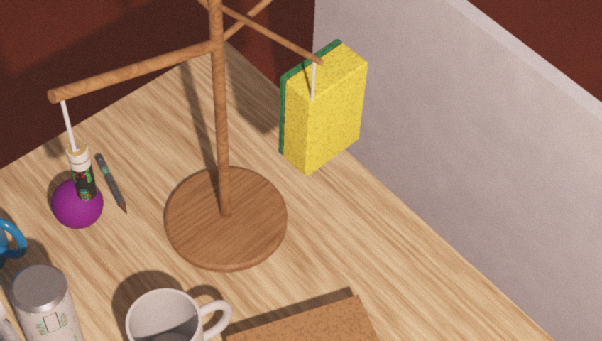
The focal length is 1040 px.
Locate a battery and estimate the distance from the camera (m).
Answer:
(81,170), 0.892 m

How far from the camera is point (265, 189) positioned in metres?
1.18

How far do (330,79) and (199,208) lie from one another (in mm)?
339

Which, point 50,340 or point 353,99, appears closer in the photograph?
point 353,99

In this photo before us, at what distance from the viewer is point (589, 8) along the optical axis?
249.0 centimetres

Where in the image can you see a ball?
(75,207)

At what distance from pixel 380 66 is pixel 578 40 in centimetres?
116.5

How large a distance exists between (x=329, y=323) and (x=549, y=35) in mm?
1564

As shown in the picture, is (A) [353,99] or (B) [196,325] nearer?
(A) [353,99]

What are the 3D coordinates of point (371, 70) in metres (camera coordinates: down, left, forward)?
(-0.138, -0.097, 1.429)

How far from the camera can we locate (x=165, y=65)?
89.0 centimetres

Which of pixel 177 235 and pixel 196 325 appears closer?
pixel 196 325

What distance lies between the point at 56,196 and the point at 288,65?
1.28 m

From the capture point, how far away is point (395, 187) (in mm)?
1552

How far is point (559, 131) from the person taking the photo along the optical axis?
1.18m

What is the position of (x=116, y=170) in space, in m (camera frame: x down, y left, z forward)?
(0.000, 0.215, 1.207)

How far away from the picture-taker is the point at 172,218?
1.15 m

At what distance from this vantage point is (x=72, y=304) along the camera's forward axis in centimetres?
99.3

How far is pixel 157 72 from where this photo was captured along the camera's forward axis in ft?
7.64
